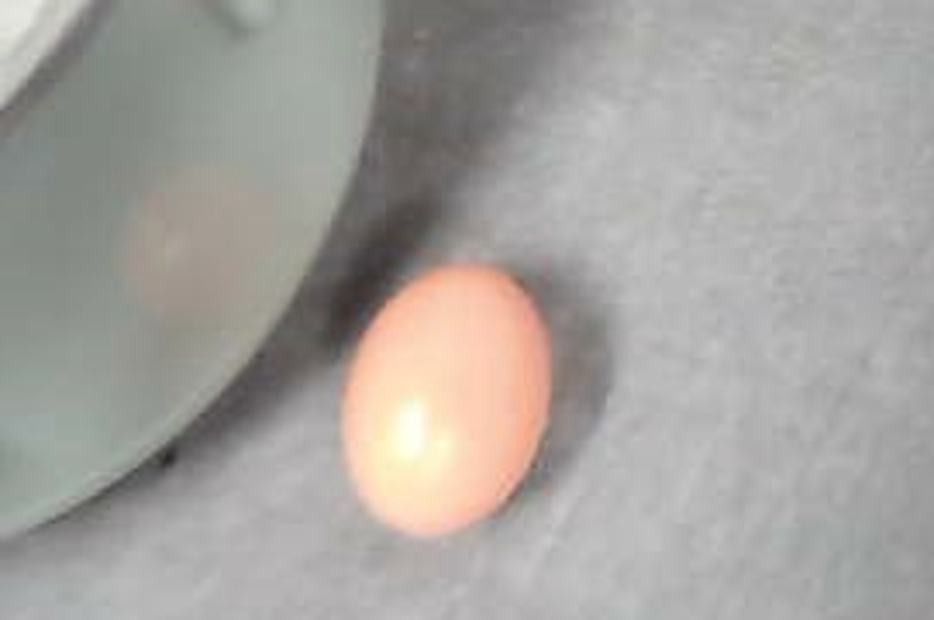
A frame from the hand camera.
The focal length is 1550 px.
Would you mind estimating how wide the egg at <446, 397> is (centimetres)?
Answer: 4.3 centimetres
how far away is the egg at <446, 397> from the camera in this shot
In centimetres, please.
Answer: Close to 31.5 centimetres.
